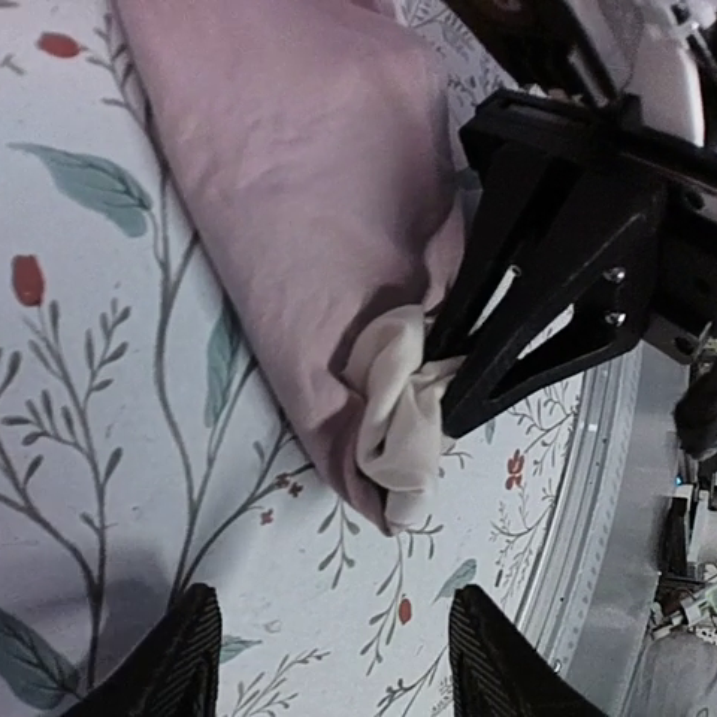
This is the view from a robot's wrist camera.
claw alignment to the pink fabric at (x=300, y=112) = left 0.9 cm; up 9.0 cm
remaining end effector advance to the pink fabric = 6.8 cm
